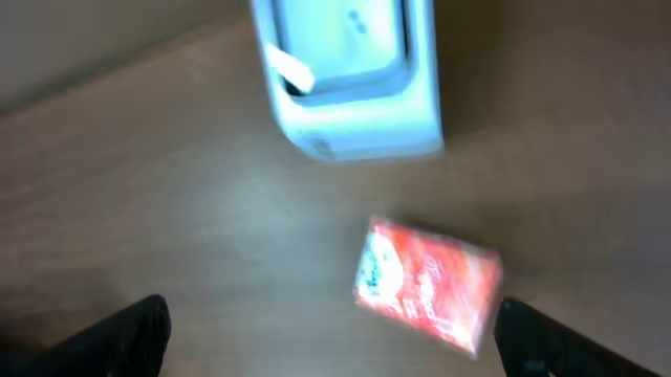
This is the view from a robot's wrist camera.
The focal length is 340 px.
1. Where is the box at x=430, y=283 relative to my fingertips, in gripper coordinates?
Right by 5.6 centimetres, down by 6.0 centimetres and forward by 8.3 centimetres
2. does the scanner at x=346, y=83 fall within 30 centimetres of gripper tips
Yes
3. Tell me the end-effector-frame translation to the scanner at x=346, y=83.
Right by 0.7 centimetres, up by 4.6 centimetres and forward by 11.7 centimetres
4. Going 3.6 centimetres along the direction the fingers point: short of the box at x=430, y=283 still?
Yes
